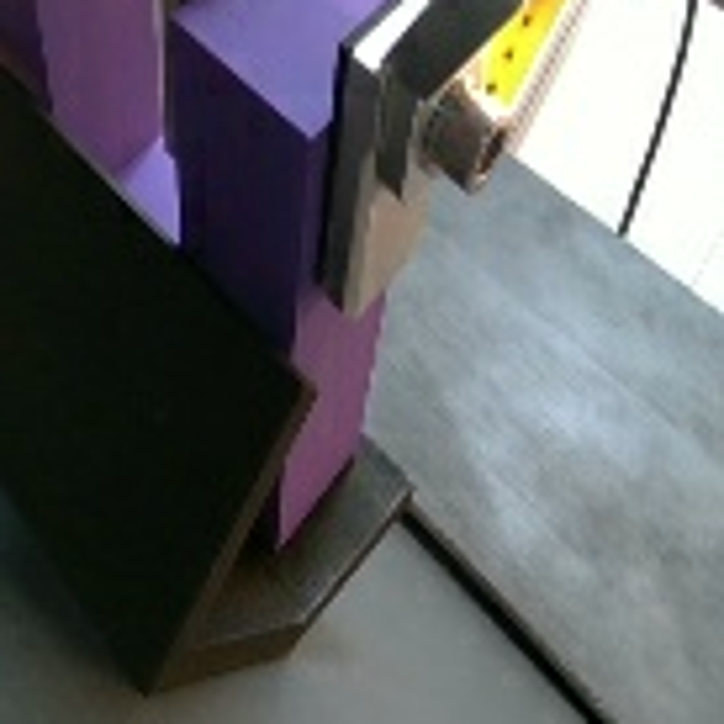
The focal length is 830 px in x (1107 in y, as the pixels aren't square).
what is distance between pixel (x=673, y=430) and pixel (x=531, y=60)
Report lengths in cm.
Around 23.1 cm.

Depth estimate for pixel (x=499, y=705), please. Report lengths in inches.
I'd say 10.7 in.

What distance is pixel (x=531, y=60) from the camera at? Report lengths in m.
Estimated at 0.560 m.

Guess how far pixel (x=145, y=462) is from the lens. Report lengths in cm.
I'd say 14.2 cm.

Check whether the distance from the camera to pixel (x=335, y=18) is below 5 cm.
no

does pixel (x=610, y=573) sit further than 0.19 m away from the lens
yes

